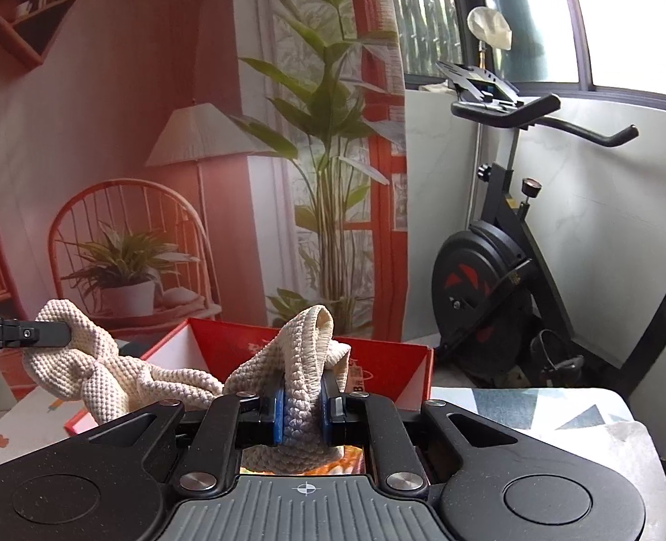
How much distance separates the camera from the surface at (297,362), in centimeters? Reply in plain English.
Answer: It's 12.4 centimetres away.
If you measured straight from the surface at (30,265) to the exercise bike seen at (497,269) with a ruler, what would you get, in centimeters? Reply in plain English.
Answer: Best guess: 123.4 centimetres.
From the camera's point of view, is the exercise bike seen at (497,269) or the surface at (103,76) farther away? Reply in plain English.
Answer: The exercise bike seen at (497,269), I'd say.
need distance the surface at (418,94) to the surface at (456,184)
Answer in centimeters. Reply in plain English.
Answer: Estimated: 37.0 centimetres.
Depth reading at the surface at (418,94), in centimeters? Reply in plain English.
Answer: The camera is 112.3 centimetres from the surface at (418,94).
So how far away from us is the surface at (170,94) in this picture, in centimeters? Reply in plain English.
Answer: 62.5 centimetres, roughly.
